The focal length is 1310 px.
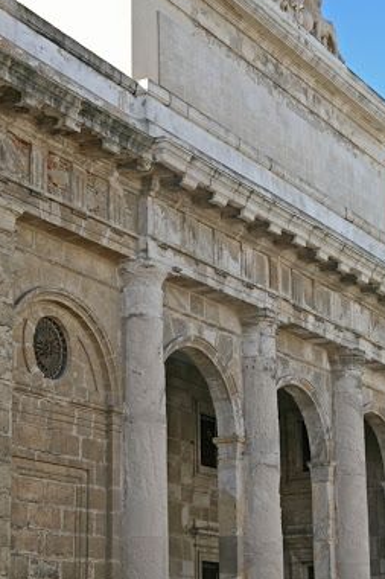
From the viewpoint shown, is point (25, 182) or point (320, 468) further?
point (320, 468)

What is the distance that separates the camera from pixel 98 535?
16.8 m

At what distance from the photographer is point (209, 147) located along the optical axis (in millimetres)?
20069

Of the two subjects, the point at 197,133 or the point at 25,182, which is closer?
the point at 25,182

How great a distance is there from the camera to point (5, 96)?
15.5m

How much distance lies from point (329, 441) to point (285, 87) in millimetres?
6389

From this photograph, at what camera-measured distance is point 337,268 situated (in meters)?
22.6

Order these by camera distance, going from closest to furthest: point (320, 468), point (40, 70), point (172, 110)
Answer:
point (40, 70) → point (172, 110) → point (320, 468)

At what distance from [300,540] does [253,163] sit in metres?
8.14

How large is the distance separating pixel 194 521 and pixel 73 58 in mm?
9006

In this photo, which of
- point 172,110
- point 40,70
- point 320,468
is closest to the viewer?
point 40,70

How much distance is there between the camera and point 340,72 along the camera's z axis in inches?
986

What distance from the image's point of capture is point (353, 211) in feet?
83.5

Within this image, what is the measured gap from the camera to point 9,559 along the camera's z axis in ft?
48.3

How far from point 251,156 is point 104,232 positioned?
489cm

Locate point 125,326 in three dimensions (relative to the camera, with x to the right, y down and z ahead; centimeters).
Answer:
(-91, 51, 1776)

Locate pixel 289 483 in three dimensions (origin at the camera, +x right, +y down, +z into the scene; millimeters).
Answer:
(1935, 3857, 25857)

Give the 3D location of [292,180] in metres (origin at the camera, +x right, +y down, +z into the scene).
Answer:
(1.75, -1.89, 22.72)

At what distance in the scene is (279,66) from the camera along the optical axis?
77.2 ft

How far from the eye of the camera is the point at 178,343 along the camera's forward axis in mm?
18897

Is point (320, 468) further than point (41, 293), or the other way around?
point (320, 468)

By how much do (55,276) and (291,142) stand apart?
26.4ft

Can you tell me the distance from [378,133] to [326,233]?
6.19 metres
